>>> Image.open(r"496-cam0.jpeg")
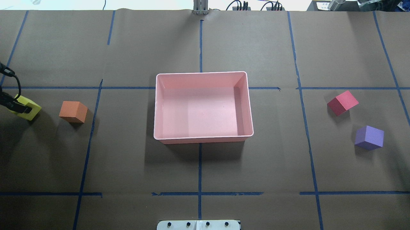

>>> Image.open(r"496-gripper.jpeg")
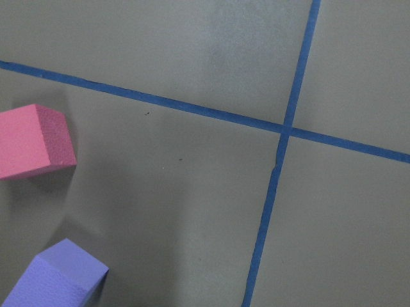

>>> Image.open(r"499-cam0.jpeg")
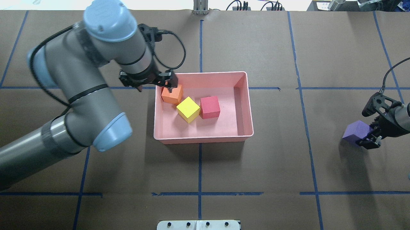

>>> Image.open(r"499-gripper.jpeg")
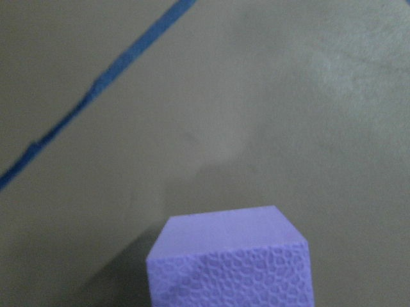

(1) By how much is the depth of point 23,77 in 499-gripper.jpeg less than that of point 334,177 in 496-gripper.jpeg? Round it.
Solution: 12 cm
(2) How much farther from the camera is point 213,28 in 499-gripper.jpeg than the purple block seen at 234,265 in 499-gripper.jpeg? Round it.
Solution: 9 cm
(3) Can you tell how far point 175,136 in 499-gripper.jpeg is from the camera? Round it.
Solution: 20 cm
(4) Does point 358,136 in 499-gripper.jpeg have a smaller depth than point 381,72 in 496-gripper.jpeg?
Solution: Yes
